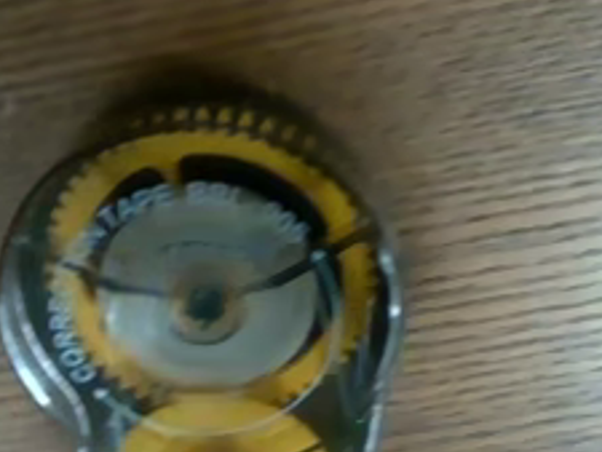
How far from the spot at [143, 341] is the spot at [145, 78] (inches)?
about 1.2 inches
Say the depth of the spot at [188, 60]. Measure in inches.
about 4.1 inches
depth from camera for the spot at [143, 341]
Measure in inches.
about 4.2 inches
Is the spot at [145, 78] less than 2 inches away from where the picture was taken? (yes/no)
no
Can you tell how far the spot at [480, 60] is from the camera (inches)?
about 4.1 inches
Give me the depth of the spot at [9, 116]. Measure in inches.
about 4.2 inches
